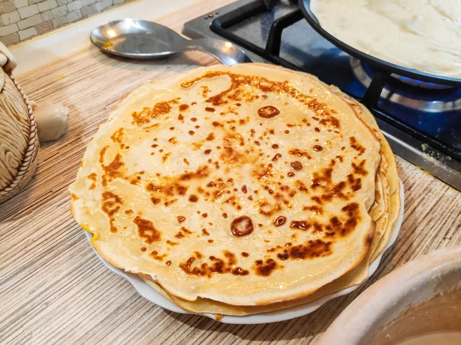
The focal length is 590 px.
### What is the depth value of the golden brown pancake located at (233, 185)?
The camera sees the golden brown pancake located at (233, 185) at a depth of 16.6 in.

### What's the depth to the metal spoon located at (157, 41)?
The photo places the metal spoon located at (157, 41) at a depth of 22.5 in.

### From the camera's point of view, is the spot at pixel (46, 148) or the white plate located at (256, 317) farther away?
Between the white plate located at (256, 317) and the spot at pixel (46, 148), the object deeper in the scene is the spot at pixel (46, 148).

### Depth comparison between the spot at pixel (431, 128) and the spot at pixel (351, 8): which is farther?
For the spot at pixel (431, 128) versus the spot at pixel (351, 8), the deeper object is the spot at pixel (351, 8).

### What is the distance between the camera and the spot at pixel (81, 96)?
Measured from the camera, the spot at pixel (81, 96) is 20.7 in away.

